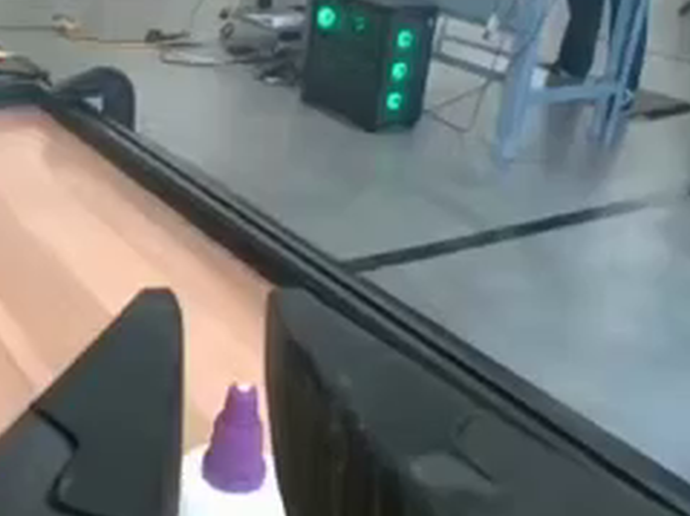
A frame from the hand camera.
1. Hey, which is nearer the camera, the spot at x=472, y=10 or the spot at x=376, y=330? Reply in plain English.
The spot at x=376, y=330 is in front.
2. quick check: the spot at x=408, y=24 or the spot at x=313, y=505 closer to cam? Reply in plain English.
It looks like the spot at x=313, y=505 is nearer.
3. Estimate the camera's range to the spot at x=287, y=399. Reply in plain English.
I'd estimate 9.6 centimeters.
4. What's the camera depth reading for the spot at x=431, y=396? Reply in plain English.
Maybe 8.0 centimeters.
5. Depth reading at the spot at x=362, y=206? Reply in plain English.
It's 283.8 centimeters away.
6. So how far is the spot at x=287, y=399 from the spot at x=472, y=10? Reply in plain English.
My estimate is 335.3 centimeters.
7. What distance separates the spot at x=408, y=24 from the spot at x=313, y=505? Reply in plain English.
The distance is about 339.5 centimeters.
